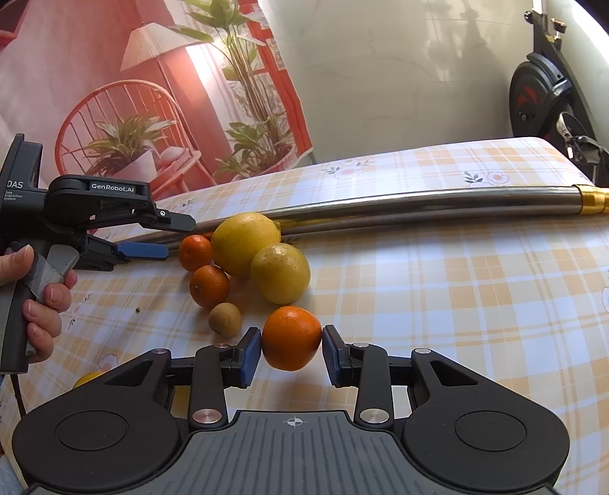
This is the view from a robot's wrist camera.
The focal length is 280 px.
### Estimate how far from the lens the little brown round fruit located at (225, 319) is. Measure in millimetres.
213

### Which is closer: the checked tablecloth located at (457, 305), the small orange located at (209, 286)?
checked tablecloth

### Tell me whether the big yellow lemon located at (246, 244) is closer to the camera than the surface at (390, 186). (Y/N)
Y

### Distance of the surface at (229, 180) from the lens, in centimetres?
95.2

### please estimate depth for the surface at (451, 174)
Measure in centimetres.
27.6

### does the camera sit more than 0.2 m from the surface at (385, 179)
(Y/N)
Y

